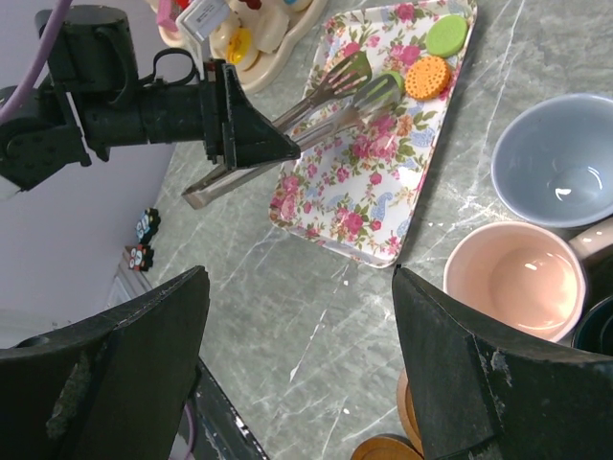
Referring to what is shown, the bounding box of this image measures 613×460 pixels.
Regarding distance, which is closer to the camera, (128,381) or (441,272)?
(128,381)

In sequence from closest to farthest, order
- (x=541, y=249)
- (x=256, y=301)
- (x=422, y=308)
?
1. (x=422, y=308)
2. (x=541, y=249)
3. (x=256, y=301)

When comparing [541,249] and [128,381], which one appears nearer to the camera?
[128,381]

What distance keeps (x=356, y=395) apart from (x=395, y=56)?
0.391 meters

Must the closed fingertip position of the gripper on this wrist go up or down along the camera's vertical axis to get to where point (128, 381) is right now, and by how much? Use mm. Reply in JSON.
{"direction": "down", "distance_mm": 17}

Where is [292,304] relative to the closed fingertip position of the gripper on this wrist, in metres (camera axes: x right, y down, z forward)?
(-0.022, 0.082, 0.347)

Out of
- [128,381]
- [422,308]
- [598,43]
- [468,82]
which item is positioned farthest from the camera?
[468,82]

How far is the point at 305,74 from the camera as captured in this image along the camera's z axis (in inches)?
21.49

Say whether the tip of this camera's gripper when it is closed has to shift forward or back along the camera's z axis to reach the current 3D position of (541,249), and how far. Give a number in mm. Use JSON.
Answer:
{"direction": "forward", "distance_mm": 142}

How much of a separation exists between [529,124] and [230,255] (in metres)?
0.457

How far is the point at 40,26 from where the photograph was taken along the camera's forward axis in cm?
28.6

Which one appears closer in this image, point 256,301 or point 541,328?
point 541,328

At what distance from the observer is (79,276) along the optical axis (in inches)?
32.00

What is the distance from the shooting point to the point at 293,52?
0.570 metres

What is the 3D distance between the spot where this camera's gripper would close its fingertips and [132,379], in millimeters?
74

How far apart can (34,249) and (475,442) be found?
34.63 inches

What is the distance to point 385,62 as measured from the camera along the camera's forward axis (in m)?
0.451

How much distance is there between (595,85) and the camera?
0.310m

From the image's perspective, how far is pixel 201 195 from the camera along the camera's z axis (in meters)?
0.415

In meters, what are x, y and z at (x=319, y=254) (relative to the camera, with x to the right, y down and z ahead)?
(0.007, 0.033, 0.478)

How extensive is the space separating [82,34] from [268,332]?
39.0cm

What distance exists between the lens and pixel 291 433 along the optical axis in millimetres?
466

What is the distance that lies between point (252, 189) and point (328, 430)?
350 mm

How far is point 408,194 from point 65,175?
2.141 feet

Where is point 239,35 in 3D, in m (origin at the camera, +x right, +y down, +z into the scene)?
(-0.122, -0.316, 0.617)

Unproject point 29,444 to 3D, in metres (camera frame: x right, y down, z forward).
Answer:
(-0.046, 0.035, 0.061)

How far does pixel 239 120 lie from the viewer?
0.376 m
